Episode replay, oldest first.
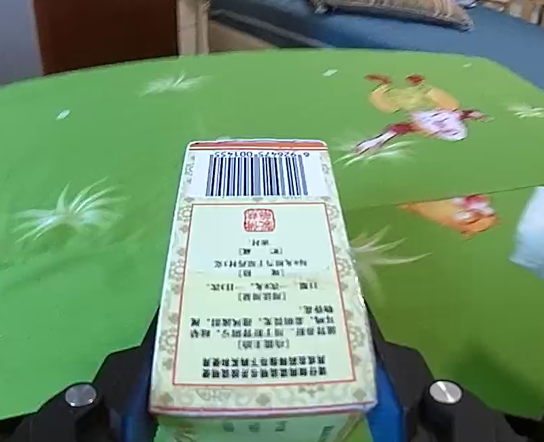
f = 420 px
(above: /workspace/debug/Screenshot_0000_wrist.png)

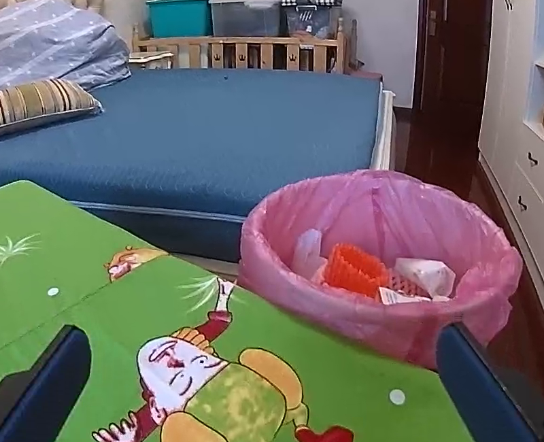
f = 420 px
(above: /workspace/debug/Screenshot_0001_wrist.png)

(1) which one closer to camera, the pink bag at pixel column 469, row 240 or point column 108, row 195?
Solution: The pink bag at pixel column 469, row 240
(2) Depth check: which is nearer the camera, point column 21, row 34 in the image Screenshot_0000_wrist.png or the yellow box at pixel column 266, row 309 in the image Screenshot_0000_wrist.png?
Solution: The yellow box at pixel column 266, row 309 in the image Screenshot_0000_wrist.png
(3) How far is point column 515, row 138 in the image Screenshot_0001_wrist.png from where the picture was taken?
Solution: Approximately 178.3 centimetres
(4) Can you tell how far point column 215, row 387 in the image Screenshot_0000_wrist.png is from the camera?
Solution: Approximately 8.6 centimetres
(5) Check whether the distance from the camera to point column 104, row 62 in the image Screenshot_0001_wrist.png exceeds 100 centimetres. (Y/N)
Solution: Y
